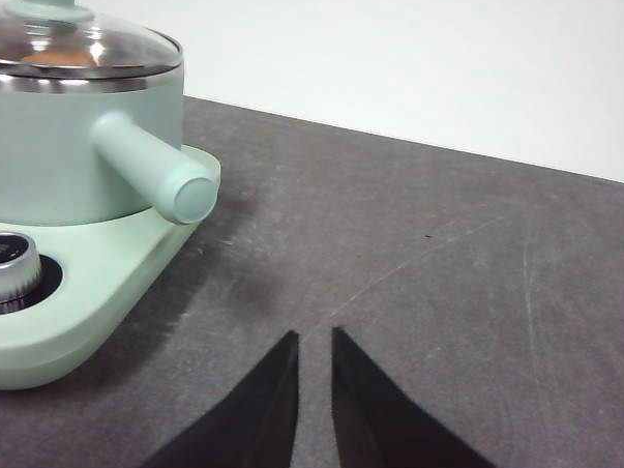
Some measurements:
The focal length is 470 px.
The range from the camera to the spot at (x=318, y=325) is 325 mm.
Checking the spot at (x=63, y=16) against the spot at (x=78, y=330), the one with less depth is the spot at (x=78, y=330).
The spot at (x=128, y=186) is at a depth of 290 mm.
